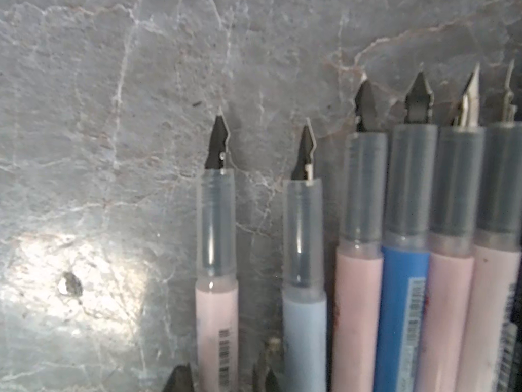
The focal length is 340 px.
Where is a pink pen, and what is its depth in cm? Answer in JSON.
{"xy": [215, 309], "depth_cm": 9.2}
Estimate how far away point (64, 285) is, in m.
0.103
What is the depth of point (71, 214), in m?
0.101
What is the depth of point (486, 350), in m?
0.091
